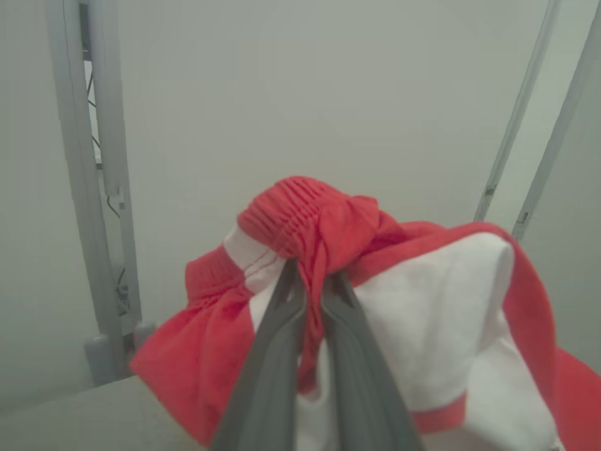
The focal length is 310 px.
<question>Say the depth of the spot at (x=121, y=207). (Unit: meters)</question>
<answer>I'd say 0.481 m.</answer>
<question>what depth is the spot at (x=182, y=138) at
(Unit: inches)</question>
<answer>I'd say 19.1 in.</answer>
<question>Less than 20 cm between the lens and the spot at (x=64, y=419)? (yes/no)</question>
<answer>No.</answer>
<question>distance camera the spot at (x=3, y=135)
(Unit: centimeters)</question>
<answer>The spot at (x=3, y=135) sits about 37.4 cm away.</answer>
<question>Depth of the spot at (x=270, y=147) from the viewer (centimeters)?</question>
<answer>Approximately 56.4 cm.</answer>
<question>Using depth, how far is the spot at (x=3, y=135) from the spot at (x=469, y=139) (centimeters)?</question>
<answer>93.3 cm or so.</answer>
